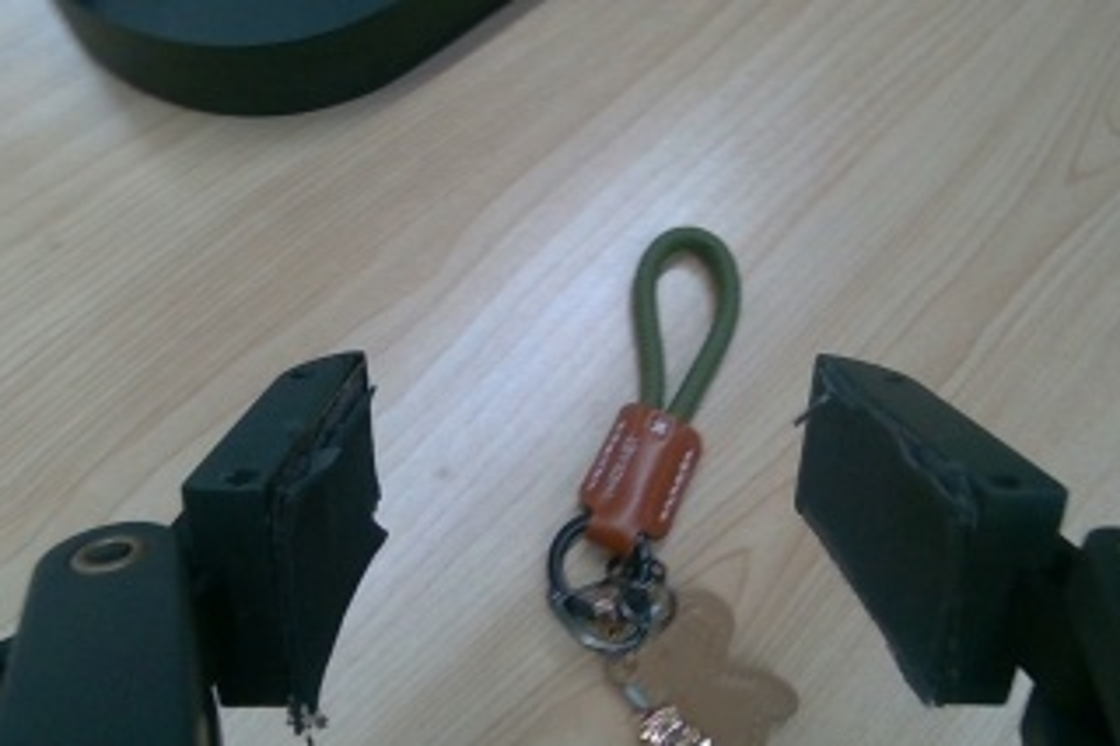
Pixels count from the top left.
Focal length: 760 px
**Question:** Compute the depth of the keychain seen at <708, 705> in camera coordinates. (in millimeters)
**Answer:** 195 mm

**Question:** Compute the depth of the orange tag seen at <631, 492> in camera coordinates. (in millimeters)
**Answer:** 203 mm

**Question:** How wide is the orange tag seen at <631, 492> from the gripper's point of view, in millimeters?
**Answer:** 24 mm

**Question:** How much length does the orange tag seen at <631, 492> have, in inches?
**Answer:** 1.6 in

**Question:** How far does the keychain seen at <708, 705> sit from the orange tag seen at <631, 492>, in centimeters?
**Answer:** 5.8 cm

